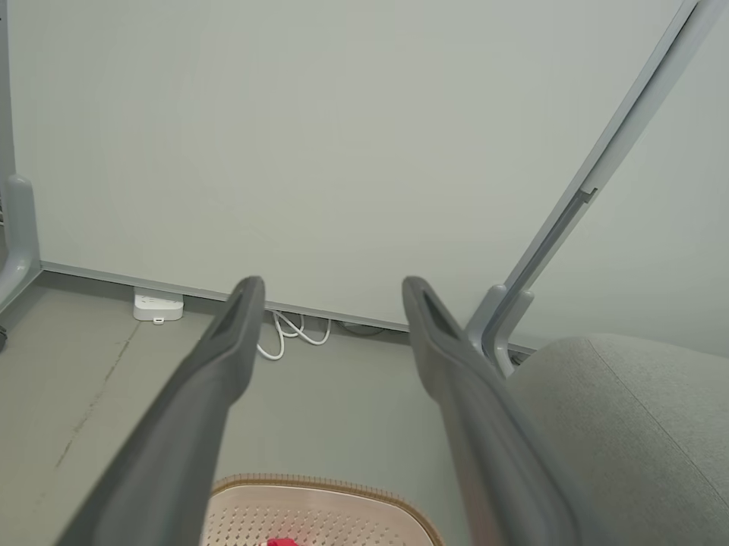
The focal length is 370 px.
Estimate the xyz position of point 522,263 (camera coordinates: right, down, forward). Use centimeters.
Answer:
(35.0, -2.2, 83.8)

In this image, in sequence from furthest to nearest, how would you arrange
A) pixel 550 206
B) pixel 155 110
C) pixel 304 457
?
pixel 550 206 → pixel 304 457 → pixel 155 110

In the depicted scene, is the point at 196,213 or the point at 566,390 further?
the point at 196,213

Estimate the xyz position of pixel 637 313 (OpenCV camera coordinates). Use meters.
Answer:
(0.705, 0.105, 0.977)

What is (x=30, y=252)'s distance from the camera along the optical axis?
24.69 inches

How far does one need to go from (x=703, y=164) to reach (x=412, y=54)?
2.126 ft

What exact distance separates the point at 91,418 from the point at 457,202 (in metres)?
0.718

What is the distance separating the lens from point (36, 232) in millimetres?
621

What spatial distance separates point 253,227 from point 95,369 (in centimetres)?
36.2

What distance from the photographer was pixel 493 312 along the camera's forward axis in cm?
89.7

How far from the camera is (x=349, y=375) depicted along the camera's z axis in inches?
31.56

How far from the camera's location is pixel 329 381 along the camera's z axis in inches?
30.36

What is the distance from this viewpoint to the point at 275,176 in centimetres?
63.5

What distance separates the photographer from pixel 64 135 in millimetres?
542

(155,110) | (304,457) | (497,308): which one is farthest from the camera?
(497,308)

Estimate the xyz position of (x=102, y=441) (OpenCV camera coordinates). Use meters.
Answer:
(-0.383, 0.248, 0.521)

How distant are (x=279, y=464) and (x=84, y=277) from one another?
576mm

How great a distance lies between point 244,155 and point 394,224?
30.3 cm

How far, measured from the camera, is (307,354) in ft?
2.656

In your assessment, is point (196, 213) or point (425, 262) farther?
point (425, 262)

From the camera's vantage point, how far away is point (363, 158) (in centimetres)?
64.2

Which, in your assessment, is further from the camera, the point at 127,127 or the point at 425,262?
the point at 425,262

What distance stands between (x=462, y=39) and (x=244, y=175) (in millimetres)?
410
